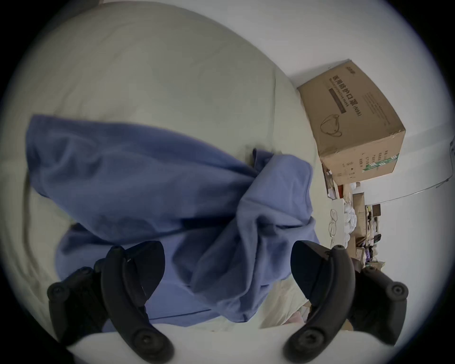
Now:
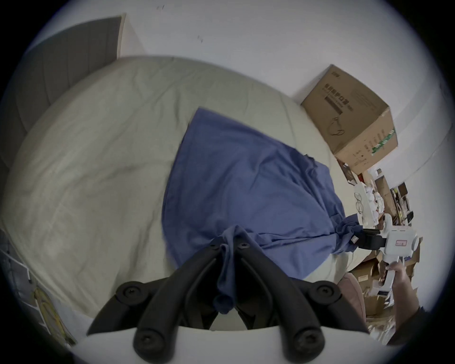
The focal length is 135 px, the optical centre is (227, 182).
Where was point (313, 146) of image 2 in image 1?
[298, 140]
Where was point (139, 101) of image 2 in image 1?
out of view
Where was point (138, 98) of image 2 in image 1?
out of view
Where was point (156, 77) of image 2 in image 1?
out of view
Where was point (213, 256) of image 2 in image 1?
on the gripper
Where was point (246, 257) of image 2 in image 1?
on the gripper
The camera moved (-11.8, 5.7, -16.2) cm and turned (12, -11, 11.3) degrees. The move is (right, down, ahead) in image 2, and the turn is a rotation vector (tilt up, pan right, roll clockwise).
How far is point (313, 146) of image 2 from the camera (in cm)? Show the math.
Match in image 1: (298, 140)
Lens distortion: too large to triangulate
Estimated depth ≈ 53.3 cm
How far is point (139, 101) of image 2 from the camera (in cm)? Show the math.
Match in image 1: out of view, so can't triangulate
Estimated depth ≈ 28.0 cm
